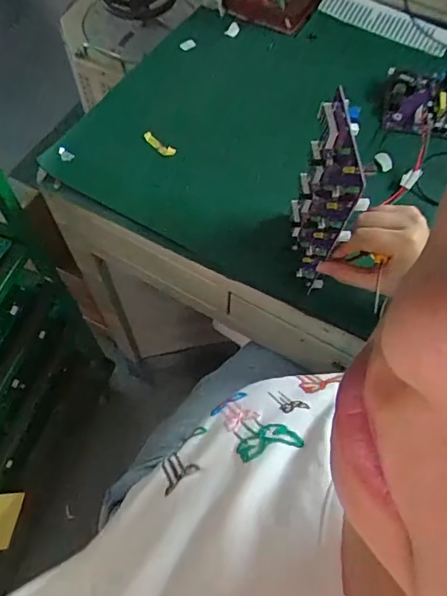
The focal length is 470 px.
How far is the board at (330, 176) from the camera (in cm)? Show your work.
Endpoints: (348, 104), (297, 277)
True span ~ 17.7 cm
Span in the image = sqrt((348 - 297)**2 + (277 - 104)**2) = 180 px
Distance from the camera = focal length * true span / span in the image = 470 * 17.7 / 180 = 46.2 cm
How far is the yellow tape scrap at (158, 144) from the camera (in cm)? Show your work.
Endpoints: (143, 135), (174, 156)
True span ~ 4.9 cm
Span in the image = sqrt((174 - 143)**2 + (156 - 135)**2) = 37 px
Distance from the camera = focal length * true span / span in the image = 470 * 4.9 / 37 = 62.2 cm
